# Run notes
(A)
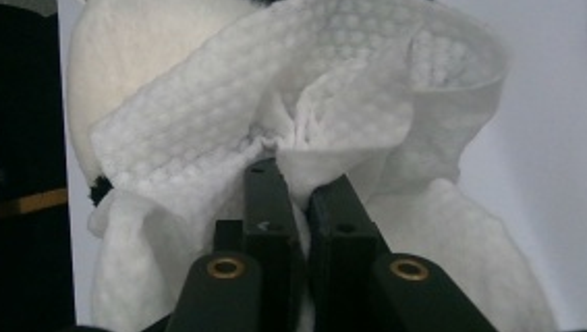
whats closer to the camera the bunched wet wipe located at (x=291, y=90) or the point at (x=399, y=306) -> The point at (x=399, y=306)
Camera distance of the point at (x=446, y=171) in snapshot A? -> Approx. 0.111 meters
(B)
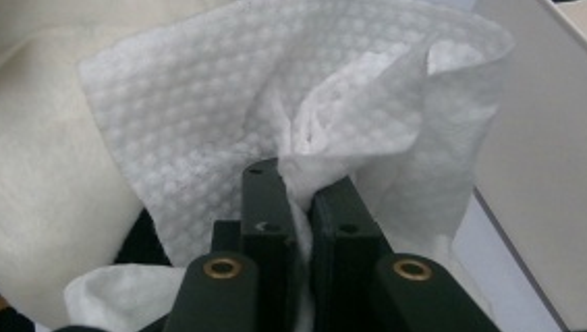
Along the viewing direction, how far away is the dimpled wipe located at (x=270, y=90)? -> Approx. 0.108 meters
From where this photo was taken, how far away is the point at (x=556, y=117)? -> Approx. 0.277 meters
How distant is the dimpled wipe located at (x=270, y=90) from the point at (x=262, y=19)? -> Approx. 0.017 meters
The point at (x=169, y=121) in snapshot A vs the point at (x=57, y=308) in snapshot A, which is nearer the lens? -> The point at (x=169, y=121) in snapshot A
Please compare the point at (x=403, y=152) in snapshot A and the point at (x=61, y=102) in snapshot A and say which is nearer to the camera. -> The point at (x=403, y=152) in snapshot A
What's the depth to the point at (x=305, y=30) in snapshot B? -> Approx. 0.104 meters
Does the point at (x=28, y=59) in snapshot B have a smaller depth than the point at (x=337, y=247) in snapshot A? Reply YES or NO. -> NO
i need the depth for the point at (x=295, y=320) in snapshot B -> Approx. 0.084 meters
